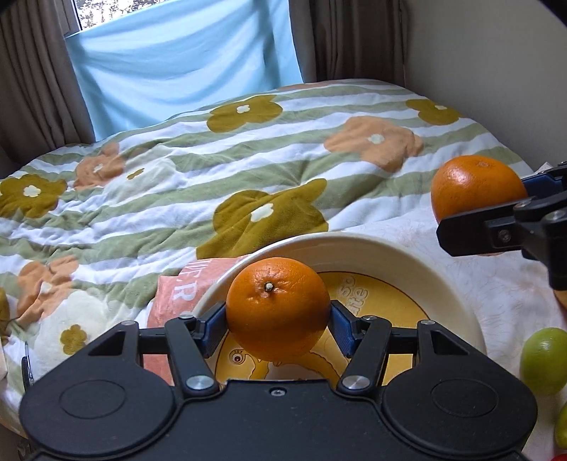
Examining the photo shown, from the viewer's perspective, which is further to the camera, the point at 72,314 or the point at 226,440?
the point at 72,314

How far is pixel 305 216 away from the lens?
0.510m

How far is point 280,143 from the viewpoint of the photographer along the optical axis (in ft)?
2.295

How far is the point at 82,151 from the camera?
899 millimetres

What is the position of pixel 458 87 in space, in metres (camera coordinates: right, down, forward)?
(0.783, -0.691, 0.785)

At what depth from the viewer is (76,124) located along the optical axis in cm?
93.7

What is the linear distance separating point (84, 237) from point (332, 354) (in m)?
0.734

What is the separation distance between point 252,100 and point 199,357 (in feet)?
3.247

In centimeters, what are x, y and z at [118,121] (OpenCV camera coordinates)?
(-83.9, -66.3, 109.3)

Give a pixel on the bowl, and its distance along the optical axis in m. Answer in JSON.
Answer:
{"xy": [402, 269], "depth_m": 0.179}

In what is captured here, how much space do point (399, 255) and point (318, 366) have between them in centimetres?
9.7

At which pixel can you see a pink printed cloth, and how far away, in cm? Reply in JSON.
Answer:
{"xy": [177, 294], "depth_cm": 21.3}

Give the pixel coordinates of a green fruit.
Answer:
(544,360)

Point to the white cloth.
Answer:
[503,294]

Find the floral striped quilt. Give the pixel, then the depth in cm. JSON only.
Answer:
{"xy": [212, 159], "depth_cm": 69.5}

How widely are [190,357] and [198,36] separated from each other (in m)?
1.391

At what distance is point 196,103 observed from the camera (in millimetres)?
1164

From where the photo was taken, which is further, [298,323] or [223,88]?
[223,88]

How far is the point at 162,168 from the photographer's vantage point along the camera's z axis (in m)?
0.696

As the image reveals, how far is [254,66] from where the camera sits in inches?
44.32

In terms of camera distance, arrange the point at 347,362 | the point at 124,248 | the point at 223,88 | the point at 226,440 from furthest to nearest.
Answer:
the point at 223,88 → the point at 124,248 → the point at 347,362 → the point at 226,440

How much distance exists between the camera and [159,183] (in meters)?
0.669
